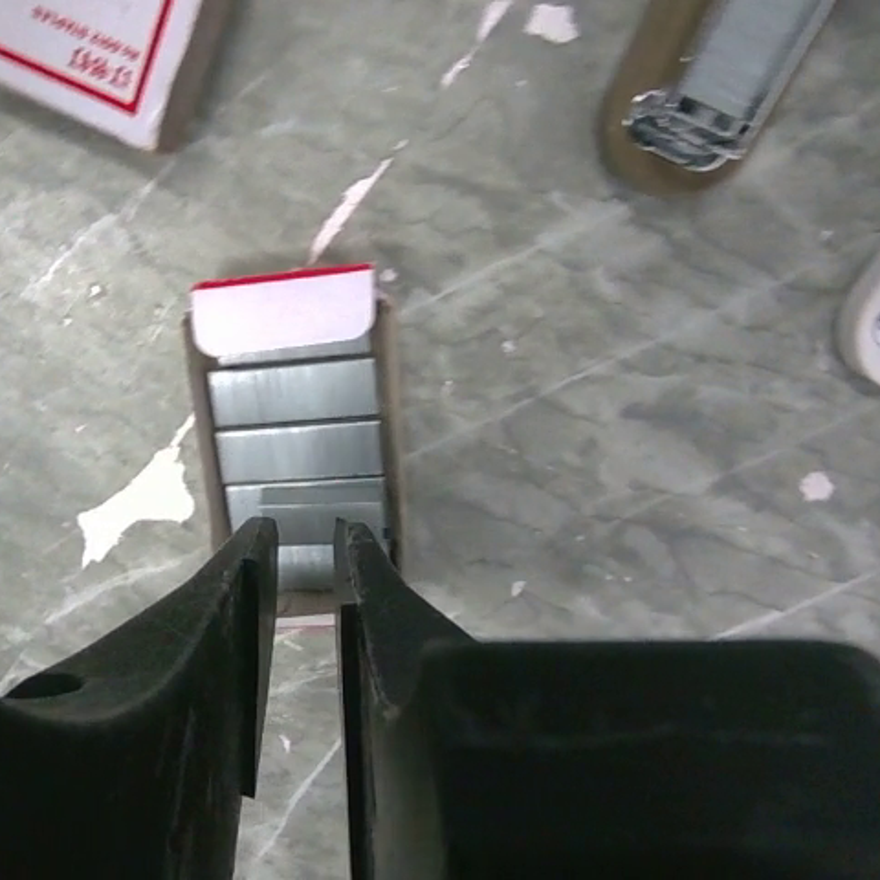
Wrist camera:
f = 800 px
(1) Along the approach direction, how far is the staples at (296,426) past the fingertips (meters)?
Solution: 0.027
